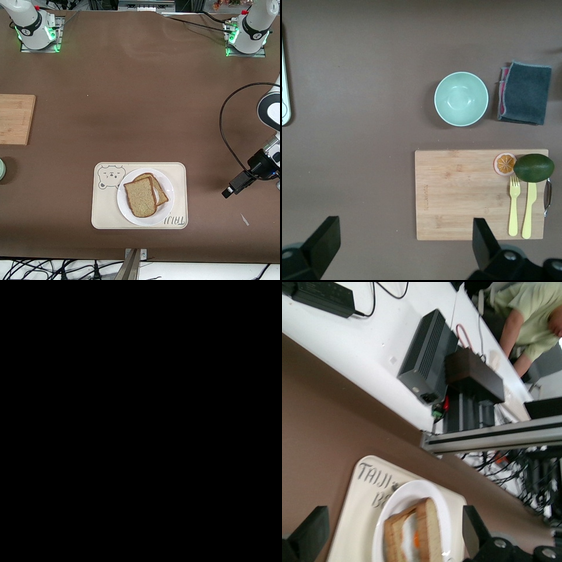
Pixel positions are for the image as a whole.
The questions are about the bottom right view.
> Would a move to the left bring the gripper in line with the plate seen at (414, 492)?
nope
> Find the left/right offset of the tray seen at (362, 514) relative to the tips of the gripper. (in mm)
74mm left or so.
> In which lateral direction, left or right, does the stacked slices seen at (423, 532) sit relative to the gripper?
Right, no doubt.
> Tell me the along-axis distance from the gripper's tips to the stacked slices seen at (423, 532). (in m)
0.223m along the approach axis.
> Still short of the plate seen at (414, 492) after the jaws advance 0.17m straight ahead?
yep
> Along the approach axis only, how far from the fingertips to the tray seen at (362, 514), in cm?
21.8cm ahead.
